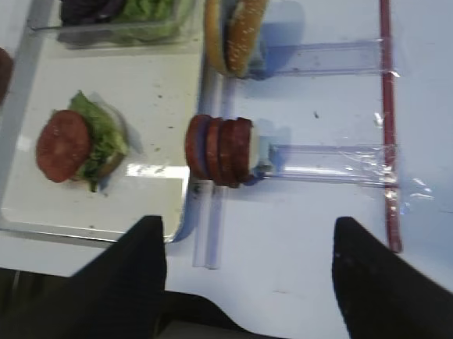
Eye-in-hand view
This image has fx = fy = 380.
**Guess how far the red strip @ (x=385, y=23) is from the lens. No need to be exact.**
40 centimetres

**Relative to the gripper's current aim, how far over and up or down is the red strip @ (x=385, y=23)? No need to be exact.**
right: 14 centimetres, up: 4 centimetres

